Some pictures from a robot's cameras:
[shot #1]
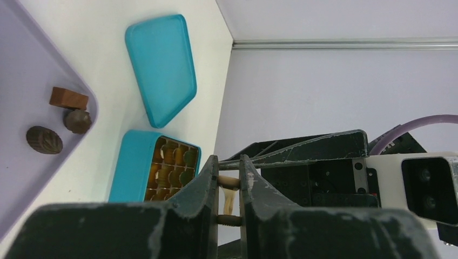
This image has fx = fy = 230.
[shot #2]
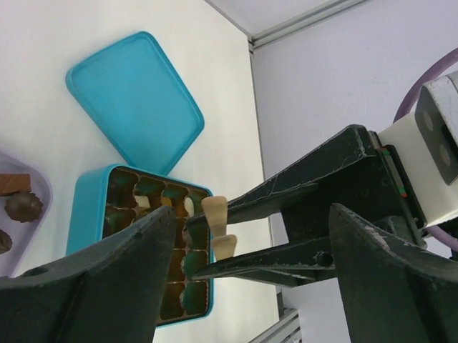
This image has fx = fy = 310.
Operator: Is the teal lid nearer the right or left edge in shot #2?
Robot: Left
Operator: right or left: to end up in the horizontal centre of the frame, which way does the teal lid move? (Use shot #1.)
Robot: Right
